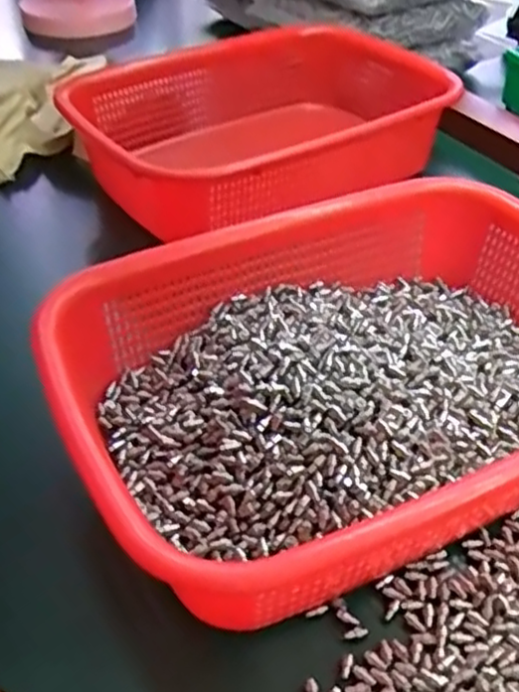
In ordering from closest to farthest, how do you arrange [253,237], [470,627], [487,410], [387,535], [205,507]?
1. [387,535]
2. [470,627]
3. [205,507]
4. [487,410]
5. [253,237]

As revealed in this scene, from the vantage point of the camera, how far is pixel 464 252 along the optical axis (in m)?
0.448

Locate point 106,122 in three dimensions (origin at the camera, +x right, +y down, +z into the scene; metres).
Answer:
(-0.127, -0.186, 0.605)

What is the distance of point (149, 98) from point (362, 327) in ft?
1.141

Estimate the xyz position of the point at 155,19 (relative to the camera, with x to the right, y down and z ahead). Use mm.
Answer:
(-214, -675, 1502)

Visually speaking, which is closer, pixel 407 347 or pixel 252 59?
pixel 407 347

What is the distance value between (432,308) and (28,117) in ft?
1.429

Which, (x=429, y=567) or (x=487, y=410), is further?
(x=487, y=410)

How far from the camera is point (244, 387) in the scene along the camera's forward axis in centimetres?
33.9

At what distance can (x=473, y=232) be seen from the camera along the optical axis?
438mm

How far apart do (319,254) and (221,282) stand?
0.063 meters

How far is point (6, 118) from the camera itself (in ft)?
2.158

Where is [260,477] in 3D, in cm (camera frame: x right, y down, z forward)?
(0.1, 5.9, 31.8)

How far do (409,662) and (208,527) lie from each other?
10.2 cm

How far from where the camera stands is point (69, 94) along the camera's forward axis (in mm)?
555

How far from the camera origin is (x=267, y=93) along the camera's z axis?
0.687 meters

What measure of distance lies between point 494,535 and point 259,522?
11.0 centimetres

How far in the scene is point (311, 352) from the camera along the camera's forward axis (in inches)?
13.85

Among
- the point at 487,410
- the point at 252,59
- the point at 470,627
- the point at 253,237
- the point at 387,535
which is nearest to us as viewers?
the point at 387,535

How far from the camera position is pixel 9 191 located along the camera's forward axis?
0.601 m

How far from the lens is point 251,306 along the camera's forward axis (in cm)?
40.3

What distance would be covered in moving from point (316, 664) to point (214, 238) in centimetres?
22.3

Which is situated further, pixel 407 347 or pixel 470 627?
pixel 407 347
